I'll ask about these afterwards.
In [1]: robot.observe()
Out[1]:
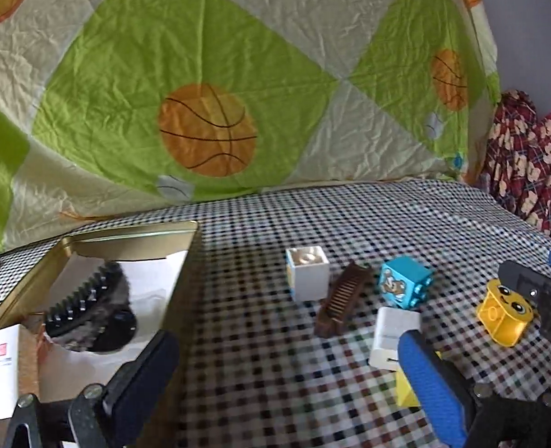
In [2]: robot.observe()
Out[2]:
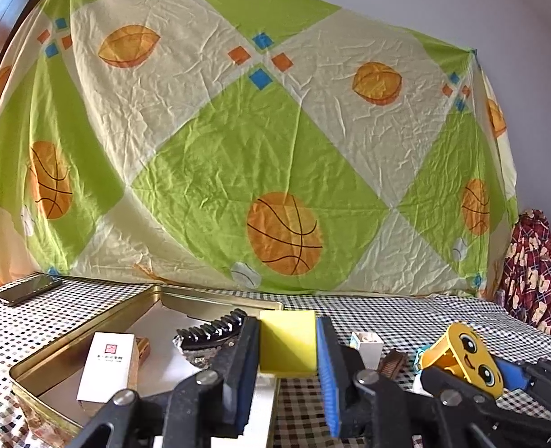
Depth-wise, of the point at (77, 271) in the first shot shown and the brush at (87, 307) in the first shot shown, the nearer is the brush at (87, 307) in the first shot shown.
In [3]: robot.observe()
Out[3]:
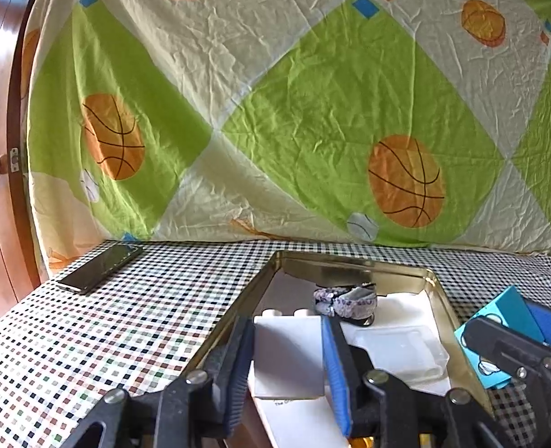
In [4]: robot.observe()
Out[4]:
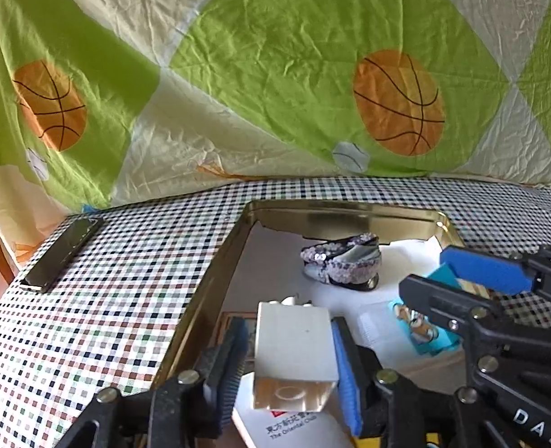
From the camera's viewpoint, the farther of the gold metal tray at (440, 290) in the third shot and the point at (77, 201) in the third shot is the point at (77, 201) in the third shot.
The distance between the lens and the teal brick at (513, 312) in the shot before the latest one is 9.0 centimetres.
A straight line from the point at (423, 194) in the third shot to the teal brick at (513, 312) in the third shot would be 37.9 centimetres long.
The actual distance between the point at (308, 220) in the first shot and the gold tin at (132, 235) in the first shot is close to 24.4 centimetres.
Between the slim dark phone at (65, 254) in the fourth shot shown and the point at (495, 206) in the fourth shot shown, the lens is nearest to the slim dark phone at (65, 254) in the fourth shot shown.
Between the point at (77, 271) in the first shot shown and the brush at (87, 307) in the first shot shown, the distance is 18.3 centimetres.
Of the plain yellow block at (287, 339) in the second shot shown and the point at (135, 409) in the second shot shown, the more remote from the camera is the plain yellow block at (287, 339) in the second shot shown.
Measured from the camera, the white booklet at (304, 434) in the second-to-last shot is 11.7 centimetres away.
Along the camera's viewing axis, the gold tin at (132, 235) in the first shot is 29.4 centimetres out.
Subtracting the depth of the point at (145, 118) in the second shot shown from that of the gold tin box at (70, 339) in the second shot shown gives -27.6 centimetres.
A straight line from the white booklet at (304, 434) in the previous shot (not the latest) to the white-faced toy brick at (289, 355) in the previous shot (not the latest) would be 5.9 centimetres long.
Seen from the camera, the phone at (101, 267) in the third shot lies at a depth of 37.1 centimetres.
